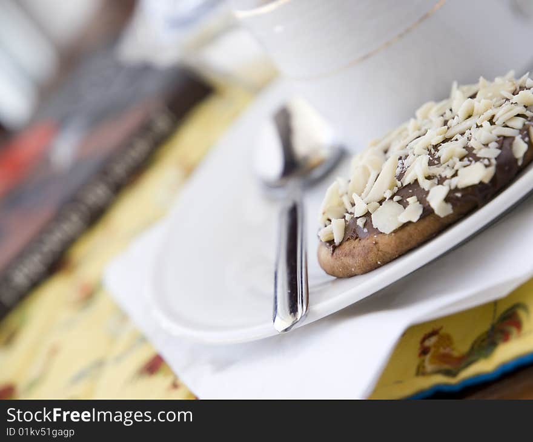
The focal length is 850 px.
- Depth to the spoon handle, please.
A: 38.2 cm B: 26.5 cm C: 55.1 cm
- B: 26.5 cm
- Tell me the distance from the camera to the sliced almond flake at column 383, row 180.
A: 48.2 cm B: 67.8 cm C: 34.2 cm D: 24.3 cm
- D: 24.3 cm
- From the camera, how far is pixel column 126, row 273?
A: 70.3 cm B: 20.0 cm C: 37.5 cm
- C: 37.5 cm
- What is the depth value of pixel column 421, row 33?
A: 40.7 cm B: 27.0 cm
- B: 27.0 cm
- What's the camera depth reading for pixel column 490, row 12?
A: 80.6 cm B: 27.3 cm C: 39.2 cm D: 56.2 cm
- B: 27.3 cm
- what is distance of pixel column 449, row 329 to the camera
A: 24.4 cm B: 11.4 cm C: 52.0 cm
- A: 24.4 cm
